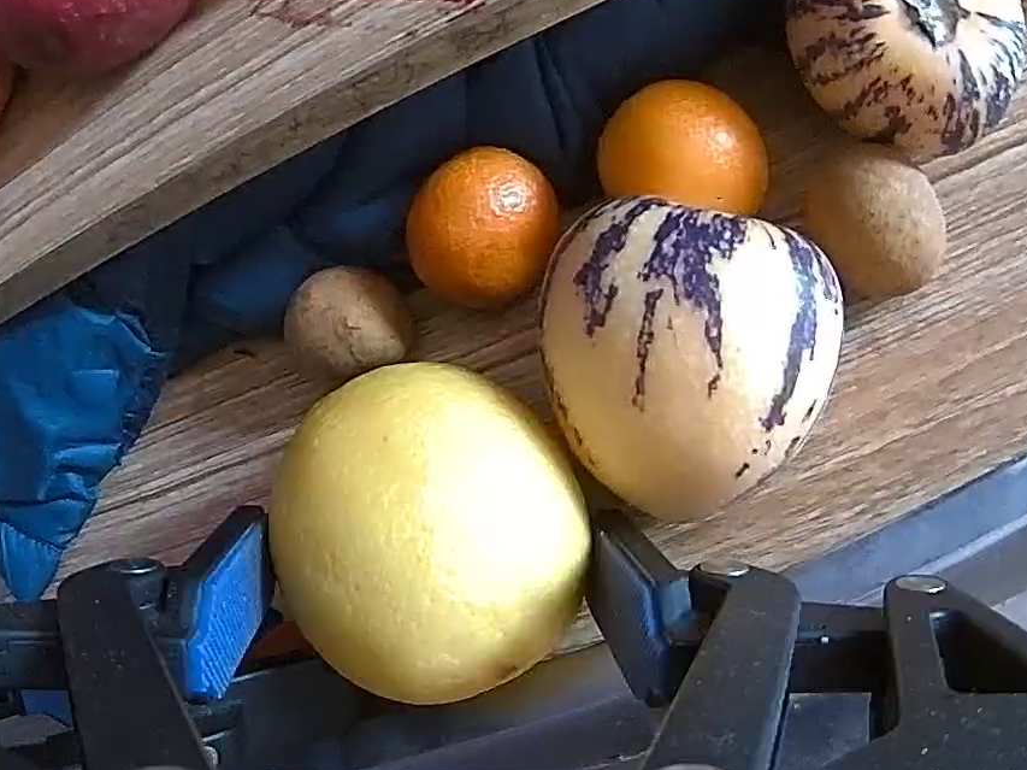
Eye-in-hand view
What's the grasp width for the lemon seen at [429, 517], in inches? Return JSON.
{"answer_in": 1.9}
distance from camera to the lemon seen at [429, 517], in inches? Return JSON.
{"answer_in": 4.9}
